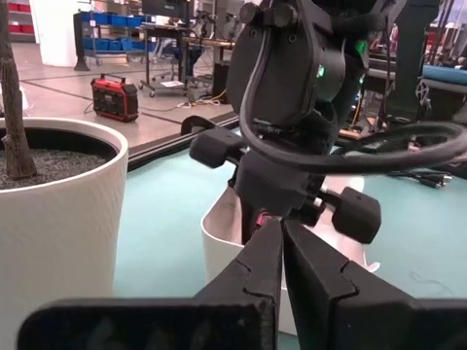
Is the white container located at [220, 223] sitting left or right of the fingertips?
Looks like left.
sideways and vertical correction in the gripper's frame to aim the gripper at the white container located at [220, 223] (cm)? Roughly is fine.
In the end effector's frame, pointing the fingers straight at the white container located at [220, 223] calls for a shift of 4 cm left and 9 cm down.
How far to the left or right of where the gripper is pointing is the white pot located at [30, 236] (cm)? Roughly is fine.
13 cm left to line up with the white pot located at [30, 236].
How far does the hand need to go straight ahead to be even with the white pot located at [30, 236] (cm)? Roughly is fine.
Approximately 5 cm.
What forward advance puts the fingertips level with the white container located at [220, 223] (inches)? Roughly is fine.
That'd be 7 in.
